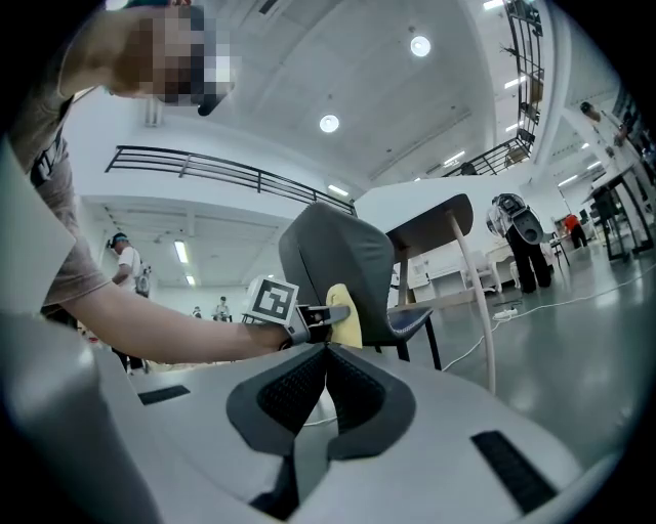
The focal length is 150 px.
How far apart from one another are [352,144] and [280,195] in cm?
401.4

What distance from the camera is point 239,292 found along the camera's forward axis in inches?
242.12

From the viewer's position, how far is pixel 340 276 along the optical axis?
385 millimetres

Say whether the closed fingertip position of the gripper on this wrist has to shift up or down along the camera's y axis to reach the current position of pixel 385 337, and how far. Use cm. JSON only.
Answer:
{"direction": "down", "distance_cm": 11.6}

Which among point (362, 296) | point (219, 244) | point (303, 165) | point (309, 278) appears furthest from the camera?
point (303, 165)

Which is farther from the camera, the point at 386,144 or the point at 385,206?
the point at 386,144

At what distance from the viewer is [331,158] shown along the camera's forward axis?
5231 millimetres

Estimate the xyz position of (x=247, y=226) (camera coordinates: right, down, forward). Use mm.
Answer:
(-1805, -883, 3216)

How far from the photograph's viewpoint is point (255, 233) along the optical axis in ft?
11.693

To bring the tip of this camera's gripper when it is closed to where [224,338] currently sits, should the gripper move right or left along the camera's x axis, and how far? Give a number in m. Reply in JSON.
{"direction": "left", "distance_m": 0.150}

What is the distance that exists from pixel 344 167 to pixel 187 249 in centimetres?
610.8

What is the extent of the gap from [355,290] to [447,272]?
2931 millimetres

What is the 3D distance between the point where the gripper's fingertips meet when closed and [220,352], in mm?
193

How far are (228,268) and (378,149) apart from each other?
7450 millimetres

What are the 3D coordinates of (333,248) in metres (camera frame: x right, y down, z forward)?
(0.015, -0.044, 0.385)

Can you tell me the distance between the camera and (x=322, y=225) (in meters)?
0.396

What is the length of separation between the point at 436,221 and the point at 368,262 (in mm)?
359

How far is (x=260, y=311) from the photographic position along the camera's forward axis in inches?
8.48

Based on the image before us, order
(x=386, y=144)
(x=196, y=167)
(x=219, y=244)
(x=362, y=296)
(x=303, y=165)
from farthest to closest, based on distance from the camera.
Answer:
1. (x=386, y=144)
2. (x=303, y=165)
3. (x=219, y=244)
4. (x=196, y=167)
5. (x=362, y=296)

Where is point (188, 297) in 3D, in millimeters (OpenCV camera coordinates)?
(-5424, 1233, 4764)

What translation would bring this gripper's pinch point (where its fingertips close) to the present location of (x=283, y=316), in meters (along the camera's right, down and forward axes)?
(-0.061, 0.025, 0.120)

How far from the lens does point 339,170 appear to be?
5.273 m

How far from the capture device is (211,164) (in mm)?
2348

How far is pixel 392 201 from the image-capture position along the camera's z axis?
12.316ft

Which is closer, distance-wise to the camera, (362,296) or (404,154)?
(362,296)

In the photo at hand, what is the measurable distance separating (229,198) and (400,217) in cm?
373.0

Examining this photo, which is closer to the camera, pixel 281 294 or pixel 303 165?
pixel 281 294
